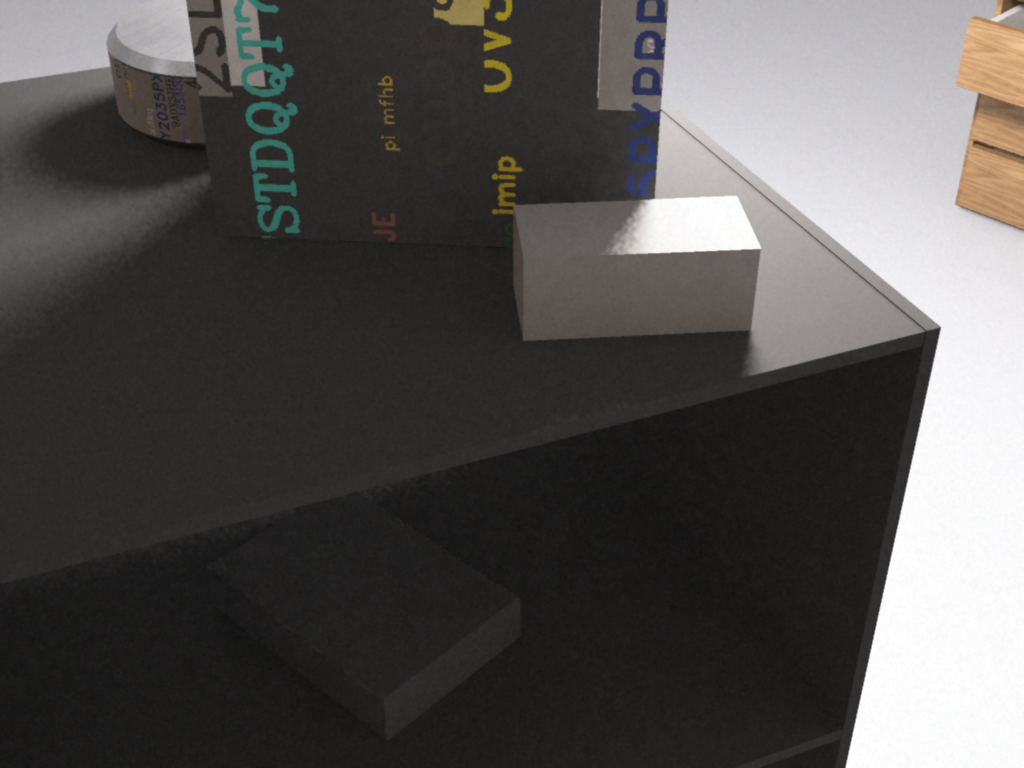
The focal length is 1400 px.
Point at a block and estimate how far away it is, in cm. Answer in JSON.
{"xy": [634, 268], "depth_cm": 40.6}
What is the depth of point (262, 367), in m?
0.406
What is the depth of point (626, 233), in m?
0.413
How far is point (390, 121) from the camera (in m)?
0.438
